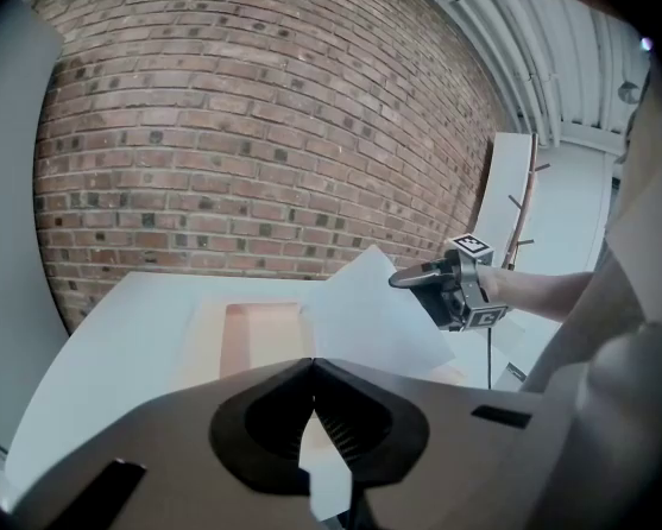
I'm trying to figure out how much farther back pixel (x=467, y=365) is than pixel (x=169, y=321). Any idea, in metres?
0.132
pixel (x=311, y=226) vs pixel (x=240, y=392), which is further away
pixel (x=311, y=226)
How far away does pixel (x=159, y=201) sit from the point where this was shot, in metres?
0.368
